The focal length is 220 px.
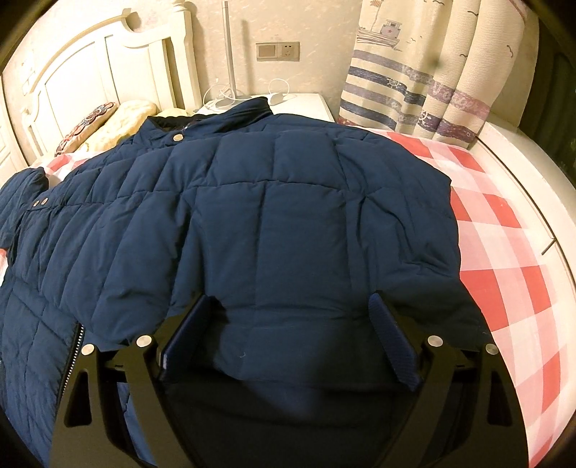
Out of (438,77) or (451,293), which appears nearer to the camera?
(451,293)

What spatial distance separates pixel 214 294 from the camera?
0.104 m

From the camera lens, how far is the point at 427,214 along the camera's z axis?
12.5 cm

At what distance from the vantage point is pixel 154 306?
9.6 cm

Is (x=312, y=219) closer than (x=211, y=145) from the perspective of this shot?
Yes

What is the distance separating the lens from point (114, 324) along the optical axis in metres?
0.086

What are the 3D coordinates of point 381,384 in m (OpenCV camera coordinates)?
(0.039, 0.062, 0.074)

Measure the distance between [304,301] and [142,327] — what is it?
83mm

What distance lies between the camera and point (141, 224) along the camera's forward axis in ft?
0.410

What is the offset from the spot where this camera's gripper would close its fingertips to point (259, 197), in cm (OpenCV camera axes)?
(-1.9, -6.1, 0.0)

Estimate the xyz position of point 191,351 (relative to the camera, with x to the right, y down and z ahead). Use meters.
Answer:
(-0.040, 0.046, 0.076)

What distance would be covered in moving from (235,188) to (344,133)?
0.440ft

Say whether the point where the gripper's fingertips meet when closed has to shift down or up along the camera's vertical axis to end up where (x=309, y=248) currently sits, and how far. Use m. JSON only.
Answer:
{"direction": "up", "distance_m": 0.031}

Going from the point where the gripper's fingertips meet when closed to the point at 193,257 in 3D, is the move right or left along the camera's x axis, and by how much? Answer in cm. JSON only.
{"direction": "left", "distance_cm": 5.3}

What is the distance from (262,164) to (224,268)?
0.077 m

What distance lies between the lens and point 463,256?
0.481 ft

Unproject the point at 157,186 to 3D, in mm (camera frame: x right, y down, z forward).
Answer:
(-103, -41, 149)

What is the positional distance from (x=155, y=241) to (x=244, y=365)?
8.7 cm

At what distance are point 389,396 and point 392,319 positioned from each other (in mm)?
36

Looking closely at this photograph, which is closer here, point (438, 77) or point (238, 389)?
point (238, 389)

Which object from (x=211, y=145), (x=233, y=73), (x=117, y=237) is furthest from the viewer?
(x=233, y=73)

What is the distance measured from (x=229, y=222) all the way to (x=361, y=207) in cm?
7.9

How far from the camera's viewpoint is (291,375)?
0.080 meters

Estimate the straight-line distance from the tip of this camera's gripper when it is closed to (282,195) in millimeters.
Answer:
62

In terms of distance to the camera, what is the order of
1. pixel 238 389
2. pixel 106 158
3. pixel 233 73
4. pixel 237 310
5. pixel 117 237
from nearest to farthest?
pixel 238 389 < pixel 237 310 < pixel 117 237 < pixel 106 158 < pixel 233 73

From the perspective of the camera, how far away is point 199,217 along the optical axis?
12.7cm

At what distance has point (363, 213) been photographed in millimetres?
130
